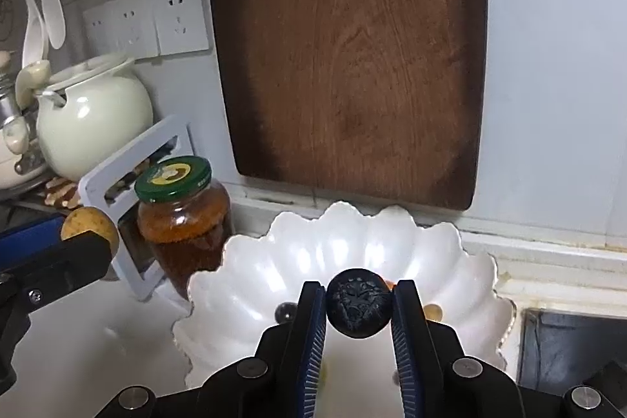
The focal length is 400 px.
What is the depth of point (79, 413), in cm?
26.7
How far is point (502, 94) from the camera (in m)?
0.33
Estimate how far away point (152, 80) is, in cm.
46.8
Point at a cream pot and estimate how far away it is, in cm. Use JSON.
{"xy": [92, 106], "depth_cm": 35.6}
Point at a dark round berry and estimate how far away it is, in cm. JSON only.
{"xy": [357, 304], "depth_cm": 11.4}
